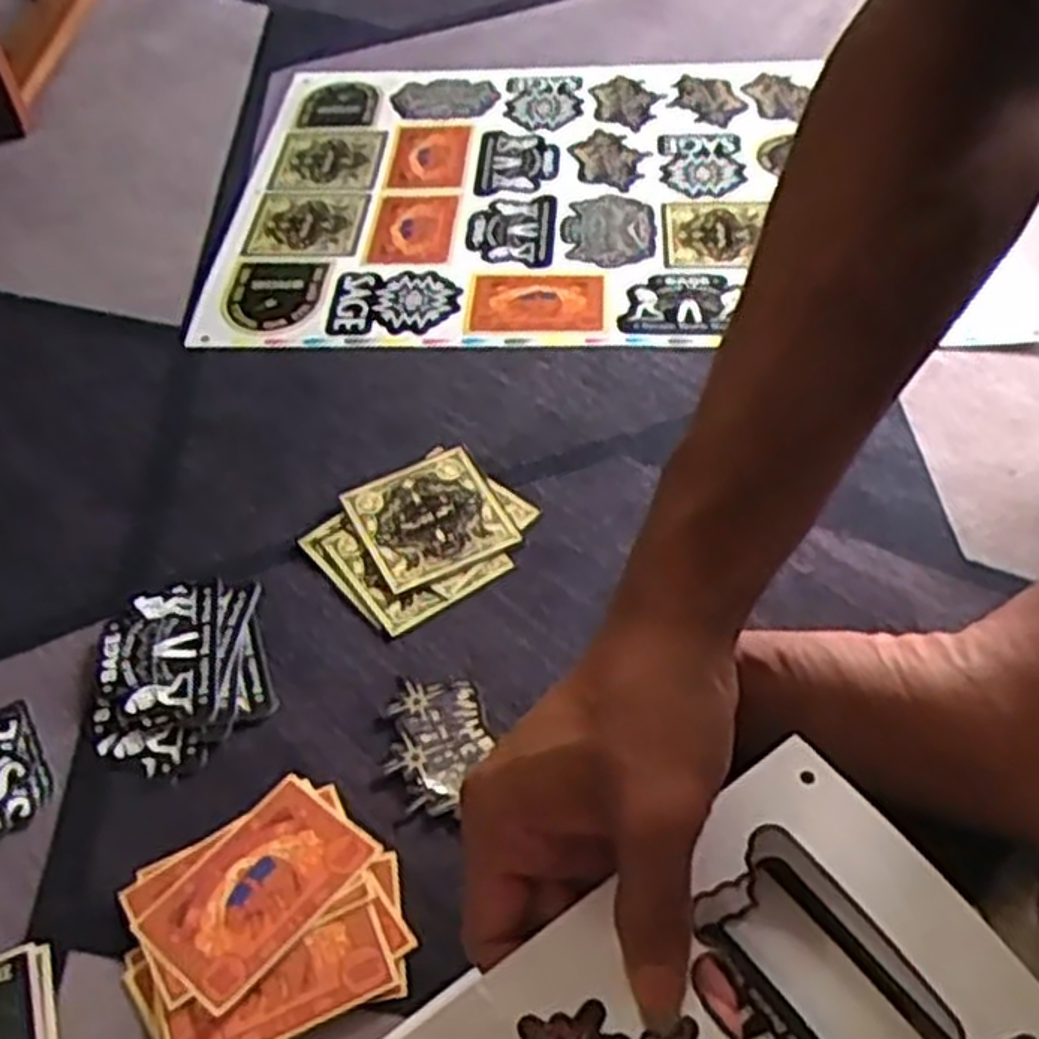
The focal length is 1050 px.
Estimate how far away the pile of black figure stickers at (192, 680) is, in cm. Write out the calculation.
Opposite edges: (178, 583), (178, 776)
Real size ≈ 8.4 cm
Apparent size = 776 - 583 = 193 px
Depth = focal length × real size / apparent size = 1050 × 8.4 / 193 = 45.7 cm
